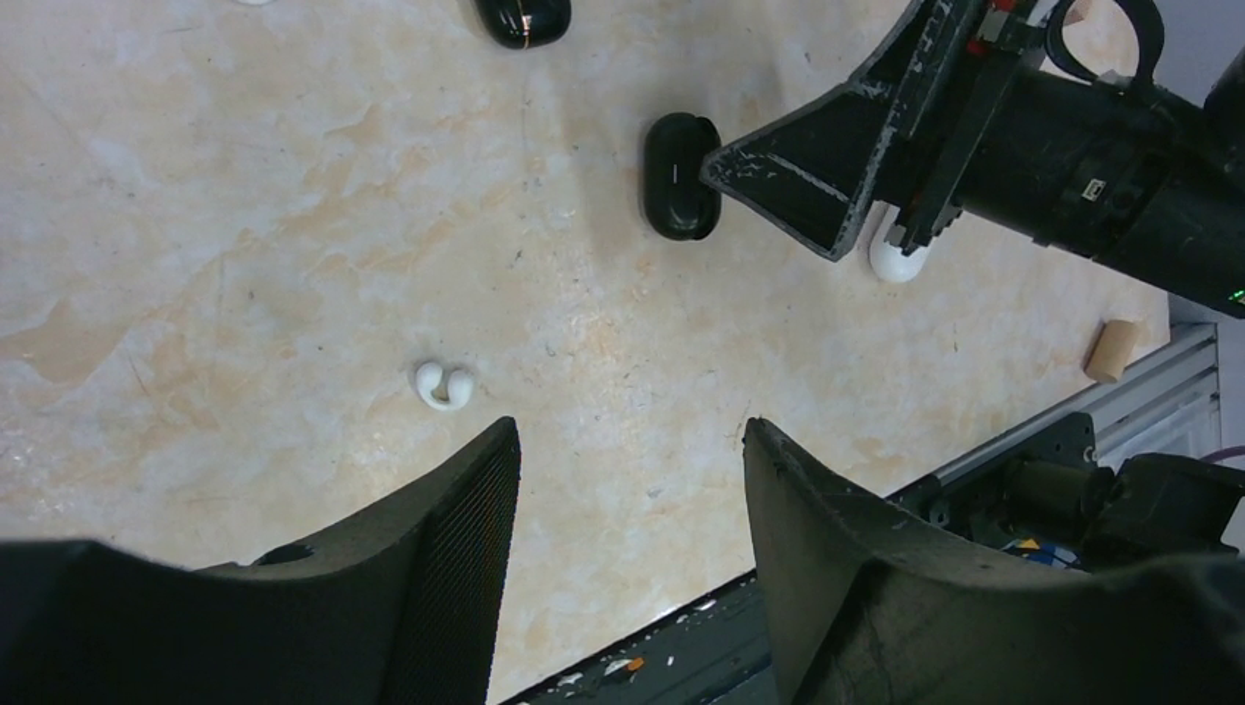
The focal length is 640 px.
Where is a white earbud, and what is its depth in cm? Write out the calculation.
Position in the image: (460, 385)
Edge pixels: (416, 381), (470, 395)
Size in the image = sqrt((470 - 416)^2 + (395 - 381)^2) = 56 px
True size ≈ 2.6 cm
Distance = focal length * true size / size in the image = 640 * 2.6 / 56 = 29.7 cm
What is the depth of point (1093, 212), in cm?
22.3
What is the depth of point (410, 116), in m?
0.298
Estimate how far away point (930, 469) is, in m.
0.473
